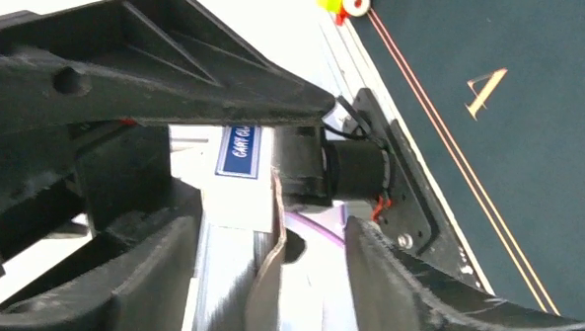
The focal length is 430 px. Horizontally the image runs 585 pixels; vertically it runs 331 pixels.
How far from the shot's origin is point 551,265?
10.76 inches

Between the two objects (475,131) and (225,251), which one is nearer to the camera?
(225,251)

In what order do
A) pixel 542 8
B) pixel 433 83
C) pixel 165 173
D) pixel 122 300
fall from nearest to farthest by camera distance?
pixel 122 300
pixel 165 173
pixel 542 8
pixel 433 83

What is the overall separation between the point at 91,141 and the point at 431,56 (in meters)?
0.315

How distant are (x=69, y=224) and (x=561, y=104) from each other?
0.285 metres

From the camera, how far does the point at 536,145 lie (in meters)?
0.286

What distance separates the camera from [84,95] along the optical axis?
118 mm

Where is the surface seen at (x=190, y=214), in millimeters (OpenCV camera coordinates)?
(-46, 22, 193)

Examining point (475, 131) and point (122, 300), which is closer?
point (122, 300)

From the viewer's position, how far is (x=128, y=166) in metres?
0.185

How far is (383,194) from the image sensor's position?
43.8 centimetres

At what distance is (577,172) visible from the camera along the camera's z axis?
258 mm

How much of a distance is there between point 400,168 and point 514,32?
0.158 metres

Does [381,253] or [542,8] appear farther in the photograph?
[542,8]

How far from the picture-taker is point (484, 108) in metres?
0.329

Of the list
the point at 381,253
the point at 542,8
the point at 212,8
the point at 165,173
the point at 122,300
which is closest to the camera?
the point at 122,300

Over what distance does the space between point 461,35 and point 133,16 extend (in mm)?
288

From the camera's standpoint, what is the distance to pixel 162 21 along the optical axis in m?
0.160

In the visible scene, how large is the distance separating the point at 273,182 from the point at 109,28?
8.3 centimetres

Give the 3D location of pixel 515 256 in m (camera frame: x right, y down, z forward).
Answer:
(0.153, 0.063, 0.300)

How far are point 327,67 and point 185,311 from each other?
511 millimetres

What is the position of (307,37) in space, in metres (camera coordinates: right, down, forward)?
(0.022, -0.198, 0.666)

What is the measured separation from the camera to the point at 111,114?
0.406ft
